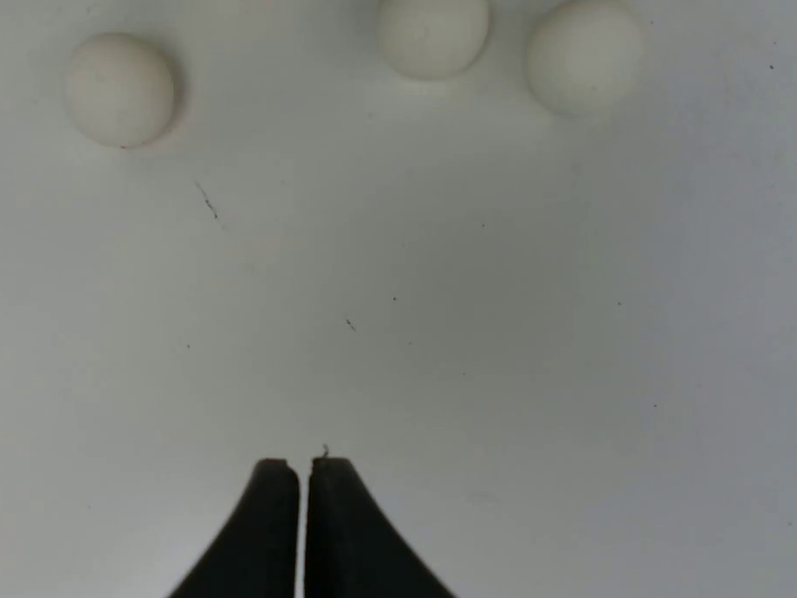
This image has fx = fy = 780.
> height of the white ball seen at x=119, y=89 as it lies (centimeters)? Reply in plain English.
It stands 3.7 cm high.
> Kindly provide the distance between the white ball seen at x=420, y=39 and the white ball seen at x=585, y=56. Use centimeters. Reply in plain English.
5.4 cm
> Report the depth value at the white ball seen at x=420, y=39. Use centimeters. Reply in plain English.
Estimated at 26.9 cm.
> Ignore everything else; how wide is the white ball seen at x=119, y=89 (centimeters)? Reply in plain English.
I'd estimate 3.8 cm.
